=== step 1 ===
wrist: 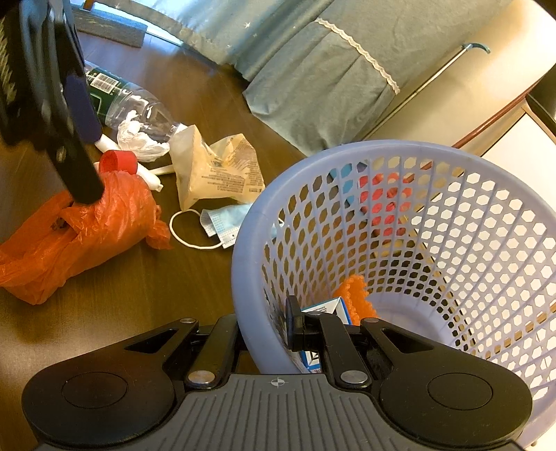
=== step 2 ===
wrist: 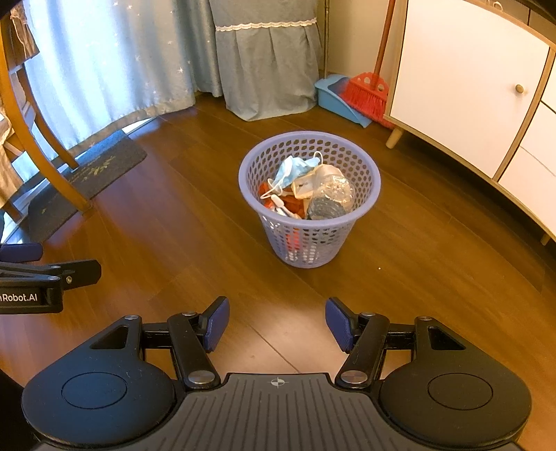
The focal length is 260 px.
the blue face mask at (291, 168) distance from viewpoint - 448 mm.
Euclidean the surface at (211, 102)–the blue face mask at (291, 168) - 802 mm.
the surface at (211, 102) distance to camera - 1017 mm.
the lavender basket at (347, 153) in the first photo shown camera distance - 187 mm.
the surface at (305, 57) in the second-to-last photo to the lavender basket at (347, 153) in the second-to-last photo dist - 627 mm.
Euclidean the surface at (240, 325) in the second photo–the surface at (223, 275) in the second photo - 120 mm.
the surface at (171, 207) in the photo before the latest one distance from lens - 261 mm.
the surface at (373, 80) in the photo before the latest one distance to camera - 614 mm.
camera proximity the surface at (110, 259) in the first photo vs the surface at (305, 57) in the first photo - The surface at (110, 259) in the first photo.
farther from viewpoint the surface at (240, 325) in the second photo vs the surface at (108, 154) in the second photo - The surface at (108, 154) in the second photo.
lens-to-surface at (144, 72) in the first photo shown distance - 420 mm.
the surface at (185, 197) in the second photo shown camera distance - 706 mm.
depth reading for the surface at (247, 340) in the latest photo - 483 mm.
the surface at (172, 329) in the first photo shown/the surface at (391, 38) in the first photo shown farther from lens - The surface at (391, 38) in the first photo shown.
